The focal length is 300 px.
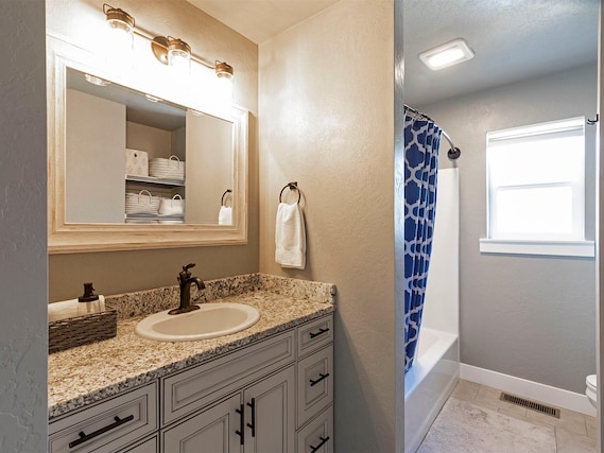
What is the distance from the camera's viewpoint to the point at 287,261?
171 centimetres

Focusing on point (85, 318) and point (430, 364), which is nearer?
point (85, 318)

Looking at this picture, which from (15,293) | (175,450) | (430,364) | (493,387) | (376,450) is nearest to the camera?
(15,293)

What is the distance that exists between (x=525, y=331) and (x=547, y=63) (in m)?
1.98

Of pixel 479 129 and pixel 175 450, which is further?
pixel 479 129

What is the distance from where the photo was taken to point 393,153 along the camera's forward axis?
4.62 feet

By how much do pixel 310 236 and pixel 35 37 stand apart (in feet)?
4.54

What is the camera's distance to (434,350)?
7.71 feet

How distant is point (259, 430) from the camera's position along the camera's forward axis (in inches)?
45.8

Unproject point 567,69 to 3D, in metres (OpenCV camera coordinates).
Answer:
(1.92, -1.14, 2.27)

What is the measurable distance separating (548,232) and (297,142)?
2.15 m

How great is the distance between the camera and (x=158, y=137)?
145 cm

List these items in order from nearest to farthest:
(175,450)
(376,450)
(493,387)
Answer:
1. (175,450)
2. (376,450)
3. (493,387)

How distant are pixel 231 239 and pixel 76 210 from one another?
77 cm

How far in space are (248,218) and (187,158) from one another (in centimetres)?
51

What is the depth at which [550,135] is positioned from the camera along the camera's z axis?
2.43m

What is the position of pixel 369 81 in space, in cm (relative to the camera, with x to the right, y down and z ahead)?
(32, -70, 147)

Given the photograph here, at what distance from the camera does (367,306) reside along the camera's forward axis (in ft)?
4.92

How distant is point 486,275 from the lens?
259cm

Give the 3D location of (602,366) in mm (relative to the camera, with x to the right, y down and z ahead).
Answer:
(1206, 564, 1268)

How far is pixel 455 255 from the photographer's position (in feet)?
8.85

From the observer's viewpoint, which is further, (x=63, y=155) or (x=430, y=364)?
(x=430, y=364)

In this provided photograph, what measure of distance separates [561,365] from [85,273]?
10.2ft
